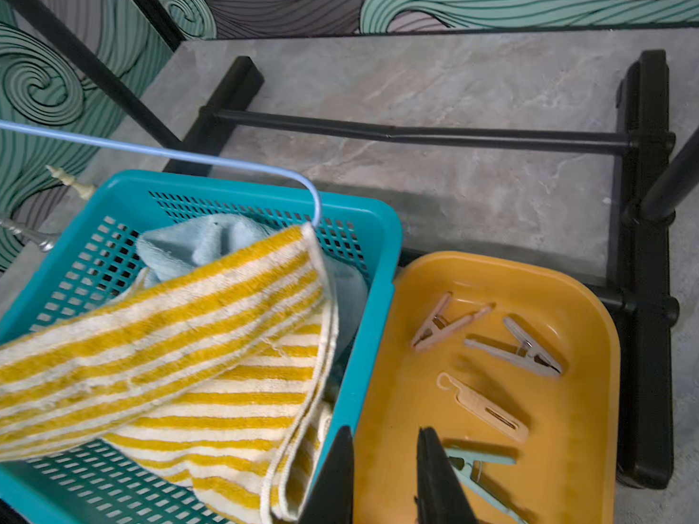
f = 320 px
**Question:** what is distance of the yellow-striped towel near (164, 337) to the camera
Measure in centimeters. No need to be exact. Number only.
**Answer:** 19

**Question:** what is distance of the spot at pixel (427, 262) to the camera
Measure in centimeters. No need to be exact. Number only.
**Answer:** 27

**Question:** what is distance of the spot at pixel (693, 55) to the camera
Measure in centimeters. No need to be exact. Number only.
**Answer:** 34

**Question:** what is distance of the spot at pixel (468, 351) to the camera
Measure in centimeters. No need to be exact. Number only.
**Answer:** 28

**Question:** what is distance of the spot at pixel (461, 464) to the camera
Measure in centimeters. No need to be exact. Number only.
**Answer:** 25

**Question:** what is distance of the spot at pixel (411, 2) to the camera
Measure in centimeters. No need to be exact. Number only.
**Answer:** 51

